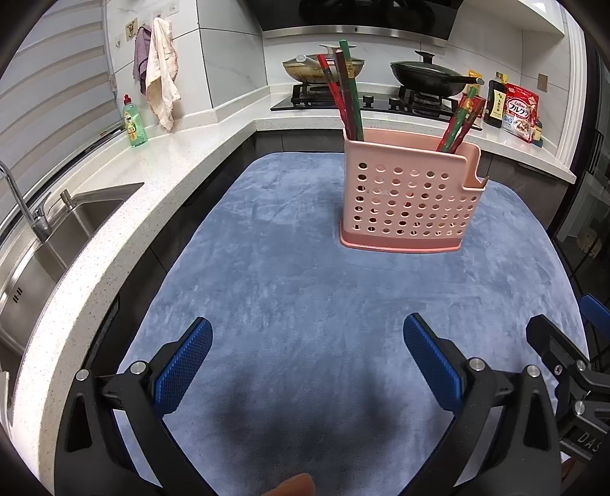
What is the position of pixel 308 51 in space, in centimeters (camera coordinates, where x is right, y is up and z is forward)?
(1.3, 97.9, 86.7)

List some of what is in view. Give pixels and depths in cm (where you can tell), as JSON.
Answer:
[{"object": "sink", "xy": [73, 229]}, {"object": "white counter", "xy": [126, 214], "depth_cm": 31.7}]

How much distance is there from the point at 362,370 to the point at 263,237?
0.223 m

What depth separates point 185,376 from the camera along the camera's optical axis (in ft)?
0.255

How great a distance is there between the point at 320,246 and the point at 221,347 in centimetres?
17.9

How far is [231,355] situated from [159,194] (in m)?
0.301

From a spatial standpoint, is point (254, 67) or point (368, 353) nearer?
point (368, 353)

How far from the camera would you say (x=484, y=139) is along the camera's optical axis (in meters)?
0.519

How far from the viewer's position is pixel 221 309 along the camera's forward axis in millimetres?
254

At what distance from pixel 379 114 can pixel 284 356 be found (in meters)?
0.704

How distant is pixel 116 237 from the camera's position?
0.894 ft

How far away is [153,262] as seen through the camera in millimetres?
341

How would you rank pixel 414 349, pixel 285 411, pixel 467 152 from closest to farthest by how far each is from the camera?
pixel 414 349, pixel 285 411, pixel 467 152

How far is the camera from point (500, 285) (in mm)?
245

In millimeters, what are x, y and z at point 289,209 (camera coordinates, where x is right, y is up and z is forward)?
(-27, 62, 377)

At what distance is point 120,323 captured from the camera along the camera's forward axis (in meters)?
0.248

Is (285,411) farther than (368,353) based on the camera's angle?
No

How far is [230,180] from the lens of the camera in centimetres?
56.6
